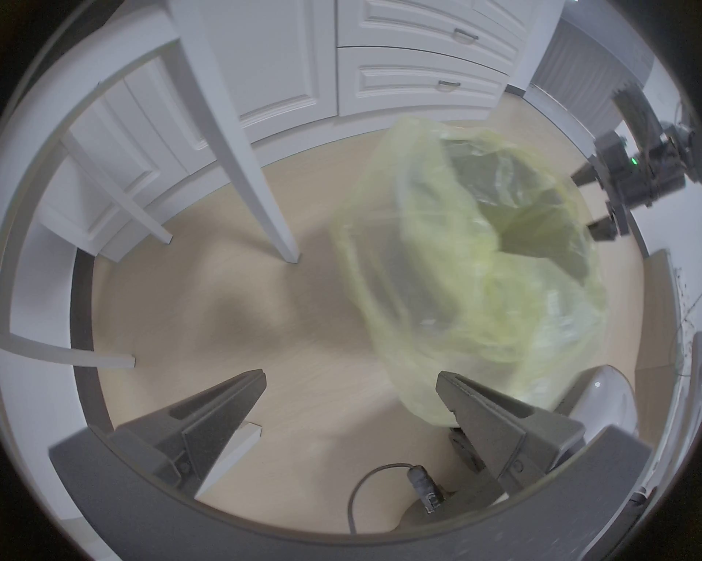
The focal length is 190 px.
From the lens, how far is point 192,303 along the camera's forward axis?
0.328 meters

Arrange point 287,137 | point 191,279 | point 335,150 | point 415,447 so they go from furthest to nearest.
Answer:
point 335,150
point 287,137
point 191,279
point 415,447

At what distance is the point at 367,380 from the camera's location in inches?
11.70

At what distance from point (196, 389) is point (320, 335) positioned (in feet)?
0.927

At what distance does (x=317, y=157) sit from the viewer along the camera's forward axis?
1.493 feet

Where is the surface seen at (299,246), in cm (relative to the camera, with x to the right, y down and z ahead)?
(-10.4, -7.0, 37.0)

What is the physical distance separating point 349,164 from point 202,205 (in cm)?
40.9

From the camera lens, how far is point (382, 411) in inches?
11.07

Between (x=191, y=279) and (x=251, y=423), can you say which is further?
(x=191, y=279)

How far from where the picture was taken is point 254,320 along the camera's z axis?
0.323 meters

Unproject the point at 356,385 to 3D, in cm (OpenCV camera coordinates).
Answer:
(0.9, 17.5, 29.5)

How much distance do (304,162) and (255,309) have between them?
0.392 m

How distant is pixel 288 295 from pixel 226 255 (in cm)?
17.5

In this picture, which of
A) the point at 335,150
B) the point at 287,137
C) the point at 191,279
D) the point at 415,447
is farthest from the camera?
the point at 335,150

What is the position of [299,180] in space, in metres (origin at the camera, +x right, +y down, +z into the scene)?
(-0.127, -0.248, 0.427)

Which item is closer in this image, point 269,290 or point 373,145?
point 269,290

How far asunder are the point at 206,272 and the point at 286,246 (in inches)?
8.61

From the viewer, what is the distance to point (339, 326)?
0.325 meters

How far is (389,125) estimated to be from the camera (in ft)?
1.633

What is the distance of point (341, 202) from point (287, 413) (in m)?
0.435

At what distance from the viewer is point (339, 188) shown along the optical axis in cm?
42.0

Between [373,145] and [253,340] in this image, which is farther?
[373,145]

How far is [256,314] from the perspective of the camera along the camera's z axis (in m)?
0.327
